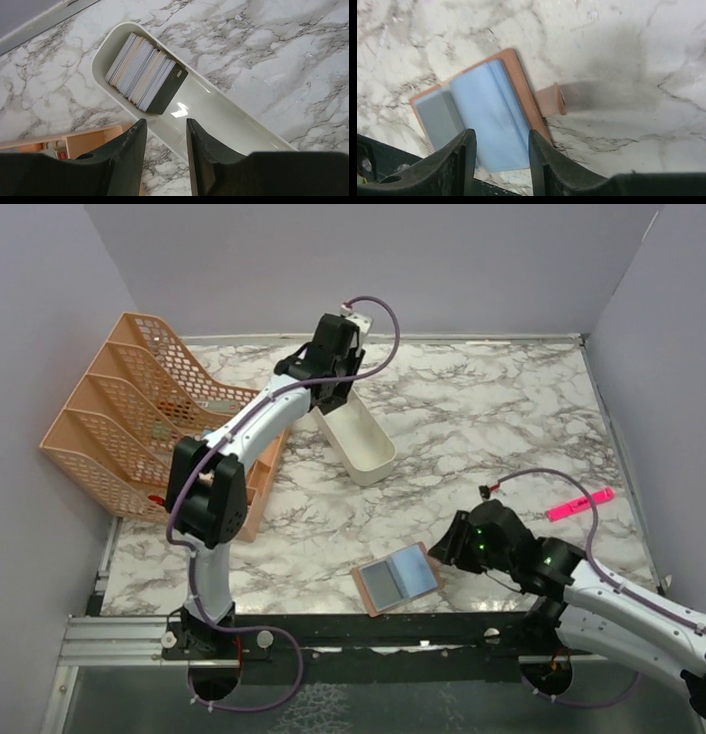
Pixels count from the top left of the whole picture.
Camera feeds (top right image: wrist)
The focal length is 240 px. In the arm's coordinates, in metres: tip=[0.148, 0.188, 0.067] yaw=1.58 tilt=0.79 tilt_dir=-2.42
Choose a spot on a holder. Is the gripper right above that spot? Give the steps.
Holder: at (521, 85)
Going straight down, the gripper lands at: (538, 112)
Offset right in the picture ≈ -0.014 m
Offset up in the picture ≈ 0.021 m
Picture right, in the arm's axes = (cos(yaw), sin(yaw)) = (cos(1.58), sin(1.58)) = (-0.009, 1.000)
Picture up, in the arm's axes = (-sin(yaw), cos(yaw)) = (-1.000, -0.009)
Move = offset right · picture right + offset up · picture up = -0.014 · (-0.009, 1.000) + 0.021 · (-1.000, -0.009) = (-0.021, -0.014) m
New position = tip + move = (0.148, 0.188) + (-0.021, -0.014) = (0.127, 0.174) m
Length of the move = √((-0.021)² + (-0.014)²) = 0.025 m
Lined up (within 0.02 m)? 0.025 ≥ 0.02, so no
